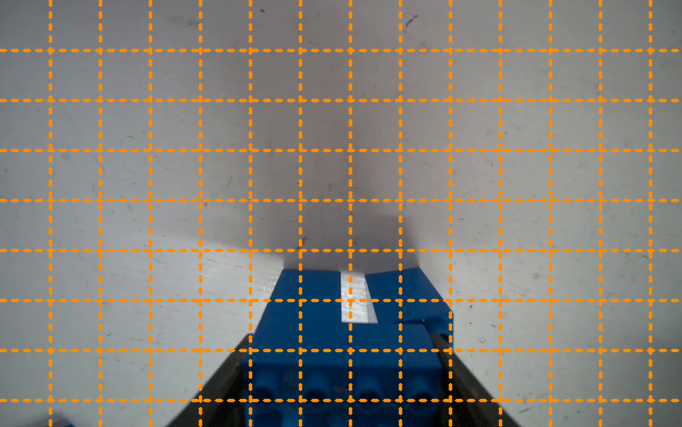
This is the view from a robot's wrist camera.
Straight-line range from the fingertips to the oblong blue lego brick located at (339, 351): 2 cm.
